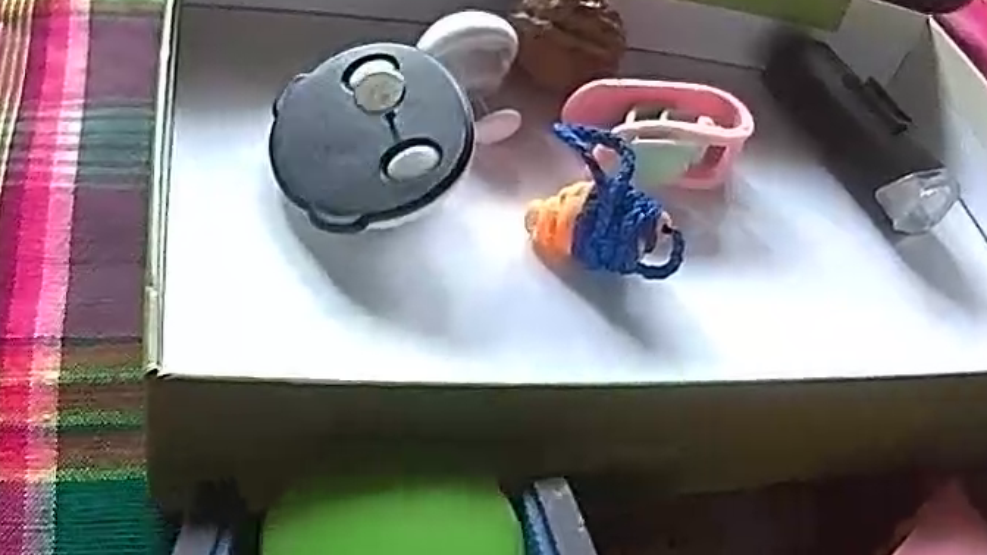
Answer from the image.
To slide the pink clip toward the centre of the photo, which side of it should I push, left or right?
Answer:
right
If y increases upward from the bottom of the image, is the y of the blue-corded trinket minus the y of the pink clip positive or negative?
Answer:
negative
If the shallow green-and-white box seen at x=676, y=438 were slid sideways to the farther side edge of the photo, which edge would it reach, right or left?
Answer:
left
